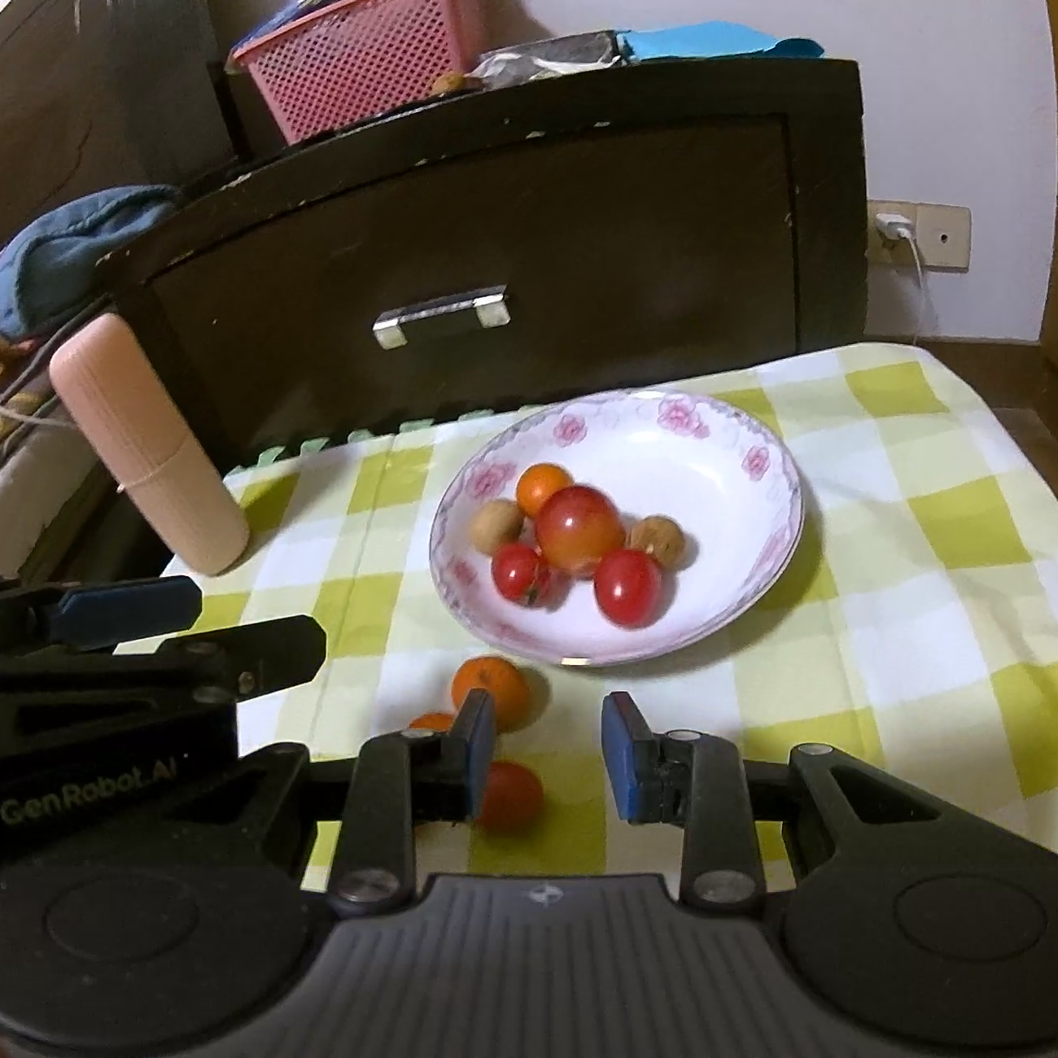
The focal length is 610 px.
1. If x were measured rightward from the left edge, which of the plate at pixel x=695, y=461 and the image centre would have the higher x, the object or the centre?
the object
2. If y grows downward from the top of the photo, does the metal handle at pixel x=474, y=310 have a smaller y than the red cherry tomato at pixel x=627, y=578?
yes
